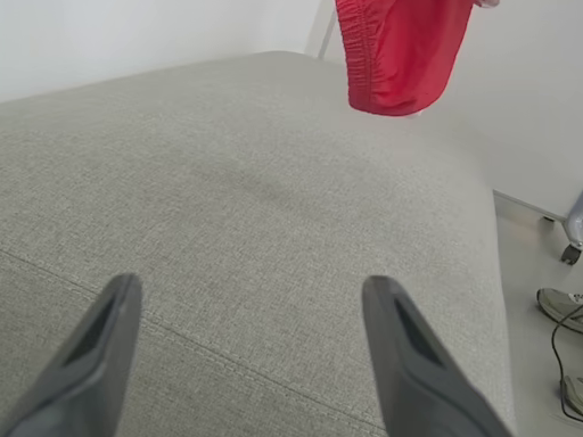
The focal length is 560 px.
(1) How much distance lies between point (x=552, y=327) and point (x=579, y=175), point to point?
(1) 30.8 inches
(2) 15.7 inches
Solution: (1) 30.8 inches
(2) How much distance lies between point (x=193, y=241) and point (x=243, y=1), point to point?
(1) 66.6 inches
(2) 135.8 inches
(3) 32.7 inches
Solution: (3) 32.7 inches
(3) How much distance lies between point (x=430, y=10) and point (x=286, y=189), point to point?
(1) 8.1 inches
(2) 13.7 inches
Solution: (1) 8.1 inches
(4) how far behind point (x=430, y=10), depth-wise, is point (x=579, y=175)?
(1) 22.7 inches
(2) 60.7 inches
(3) 37.1 inches
(4) 13.9 inches
Solution: (2) 60.7 inches
(5) How much extra depth does point (x=193, y=241) have over point (x=272, y=370)?
(1) 2.3 inches
(2) 1.4 inches
(3) 0.8 inches
Solution: (1) 2.3 inches
